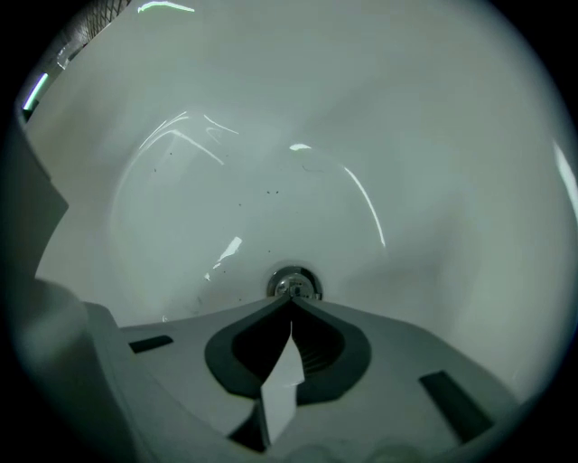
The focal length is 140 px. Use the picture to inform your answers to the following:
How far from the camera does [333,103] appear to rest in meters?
0.122

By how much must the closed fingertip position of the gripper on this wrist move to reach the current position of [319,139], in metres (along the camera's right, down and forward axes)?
(0.042, -0.160, 0.041)

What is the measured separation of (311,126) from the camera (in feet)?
0.476

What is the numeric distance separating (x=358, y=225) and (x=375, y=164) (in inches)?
2.94

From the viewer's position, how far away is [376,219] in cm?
14.7

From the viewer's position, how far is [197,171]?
177 mm

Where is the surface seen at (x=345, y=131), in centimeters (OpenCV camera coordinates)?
(6.4, -11.1, 13.4)

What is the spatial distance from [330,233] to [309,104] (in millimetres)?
163

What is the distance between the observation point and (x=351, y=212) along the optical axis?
15.5 cm

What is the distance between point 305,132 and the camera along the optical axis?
152mm

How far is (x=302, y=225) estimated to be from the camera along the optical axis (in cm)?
17.1

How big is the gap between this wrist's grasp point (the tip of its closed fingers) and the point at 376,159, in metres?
0.168

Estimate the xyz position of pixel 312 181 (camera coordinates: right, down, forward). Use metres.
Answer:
(0.029, -0.058, 0.167)

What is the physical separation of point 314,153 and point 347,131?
0.047m

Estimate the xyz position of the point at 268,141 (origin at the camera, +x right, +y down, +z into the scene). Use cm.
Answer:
(-3.0, -11.9, 17.1)

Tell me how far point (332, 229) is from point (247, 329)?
0.459 ft

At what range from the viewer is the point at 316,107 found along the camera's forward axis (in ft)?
0.429

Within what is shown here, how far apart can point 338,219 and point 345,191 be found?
1.38 inches

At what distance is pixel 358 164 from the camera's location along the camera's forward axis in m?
0.139

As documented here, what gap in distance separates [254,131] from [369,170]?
165 millimetres
